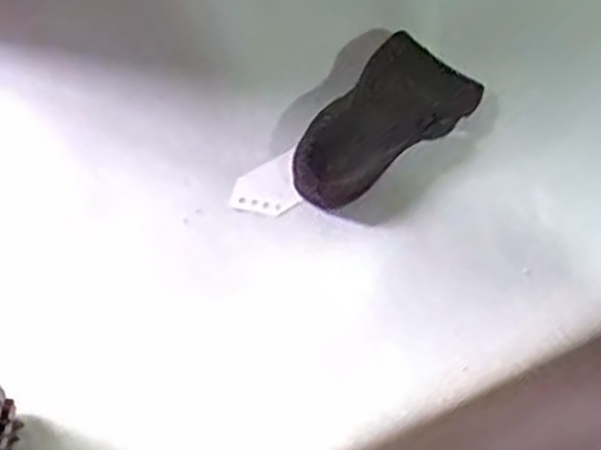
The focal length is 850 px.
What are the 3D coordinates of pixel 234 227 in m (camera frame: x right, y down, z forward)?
(-0.032, 0.001, 0.409)

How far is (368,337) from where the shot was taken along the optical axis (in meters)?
0.39

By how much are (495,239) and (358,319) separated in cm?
7.7

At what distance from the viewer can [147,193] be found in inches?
16.85

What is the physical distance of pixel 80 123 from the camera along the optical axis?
17.95 inches

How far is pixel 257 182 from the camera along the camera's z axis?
0.42 meters

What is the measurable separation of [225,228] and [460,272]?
0.372ft

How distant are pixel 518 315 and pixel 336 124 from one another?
125 mm

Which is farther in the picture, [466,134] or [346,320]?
[466,134]

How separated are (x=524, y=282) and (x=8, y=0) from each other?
0.33 m

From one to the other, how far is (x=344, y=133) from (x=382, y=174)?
0.03m

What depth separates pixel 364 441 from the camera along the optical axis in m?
0.35

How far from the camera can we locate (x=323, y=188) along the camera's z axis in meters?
0.41

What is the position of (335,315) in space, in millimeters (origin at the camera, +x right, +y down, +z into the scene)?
(16, 42, 392)

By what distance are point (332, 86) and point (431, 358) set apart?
152mm

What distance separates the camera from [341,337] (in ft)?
1.28

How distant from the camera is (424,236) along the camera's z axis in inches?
15.93

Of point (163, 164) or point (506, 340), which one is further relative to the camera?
point (163, 164)

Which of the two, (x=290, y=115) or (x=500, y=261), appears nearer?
(x=500, y=261)

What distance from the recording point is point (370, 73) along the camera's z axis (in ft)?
1.41

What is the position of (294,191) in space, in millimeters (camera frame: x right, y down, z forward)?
(-3, -17, 415)
